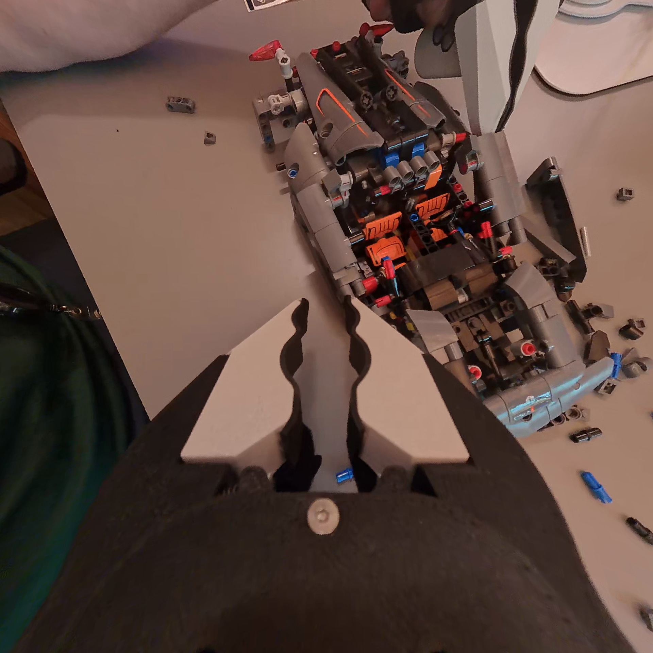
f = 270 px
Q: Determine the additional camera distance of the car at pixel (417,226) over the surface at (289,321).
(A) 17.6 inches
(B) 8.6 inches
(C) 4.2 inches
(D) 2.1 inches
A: D
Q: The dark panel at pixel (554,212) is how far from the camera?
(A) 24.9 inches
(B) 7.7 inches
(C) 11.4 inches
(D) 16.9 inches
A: B
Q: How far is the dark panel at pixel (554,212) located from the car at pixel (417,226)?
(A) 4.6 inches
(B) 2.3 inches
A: A
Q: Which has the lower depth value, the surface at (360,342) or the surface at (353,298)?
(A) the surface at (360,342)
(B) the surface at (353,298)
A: A
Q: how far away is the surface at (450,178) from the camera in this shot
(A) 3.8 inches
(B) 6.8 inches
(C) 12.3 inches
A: B
